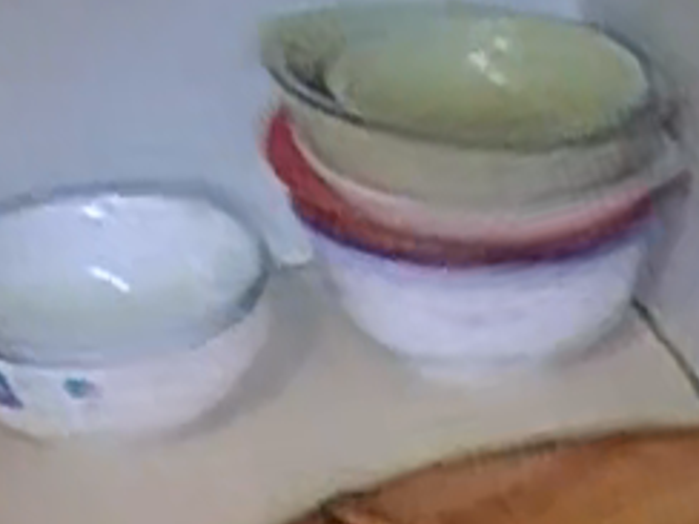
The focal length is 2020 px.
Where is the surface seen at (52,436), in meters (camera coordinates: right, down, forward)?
(-0.156, 0.092, 1.057)

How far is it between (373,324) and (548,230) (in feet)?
0.486

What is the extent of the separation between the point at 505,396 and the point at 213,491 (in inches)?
6.58

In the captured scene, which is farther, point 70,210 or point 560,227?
point 70,210

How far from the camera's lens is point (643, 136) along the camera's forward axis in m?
1.041

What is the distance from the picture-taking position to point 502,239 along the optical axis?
41.71 inches

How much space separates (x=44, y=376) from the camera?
102.1cm

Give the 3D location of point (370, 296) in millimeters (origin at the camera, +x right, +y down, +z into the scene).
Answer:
(12, 19, 1132)

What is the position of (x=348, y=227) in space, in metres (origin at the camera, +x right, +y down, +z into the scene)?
(-0.001, -0.019, 1.095)

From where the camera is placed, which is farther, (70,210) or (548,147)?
(70,210)

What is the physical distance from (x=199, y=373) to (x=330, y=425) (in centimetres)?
8.2

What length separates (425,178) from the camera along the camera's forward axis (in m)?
1.063

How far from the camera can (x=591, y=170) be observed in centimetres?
104.0

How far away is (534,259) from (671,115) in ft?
0.334

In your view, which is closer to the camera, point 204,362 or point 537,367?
point 204,362

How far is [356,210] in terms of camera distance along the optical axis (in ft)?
3.558

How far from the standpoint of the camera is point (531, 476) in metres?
1.057

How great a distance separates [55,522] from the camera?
110.8 cm

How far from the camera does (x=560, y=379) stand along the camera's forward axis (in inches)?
45.11

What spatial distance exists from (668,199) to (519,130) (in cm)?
8.4

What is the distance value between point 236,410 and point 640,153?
0.806ft
